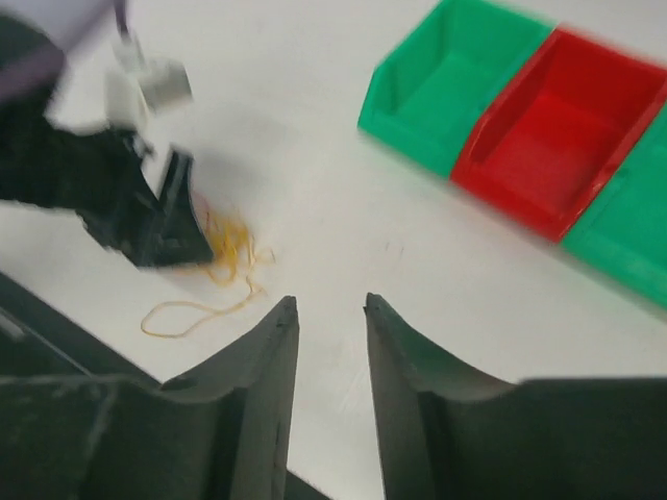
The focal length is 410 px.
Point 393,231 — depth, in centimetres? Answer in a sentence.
Looking through the camera, point 393,231 is about 42.6 cm away.
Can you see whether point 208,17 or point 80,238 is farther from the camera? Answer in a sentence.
Of point 208,17 and point 80,238, the one sitting further away is point 208,17.
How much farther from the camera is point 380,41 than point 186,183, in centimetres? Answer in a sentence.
Point 380,41 is farther from the camera than point 186,183 by 20.6 cm.
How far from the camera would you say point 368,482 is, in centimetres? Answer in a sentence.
By my estimate, point 368,482 is 34.4 cm from the camera.
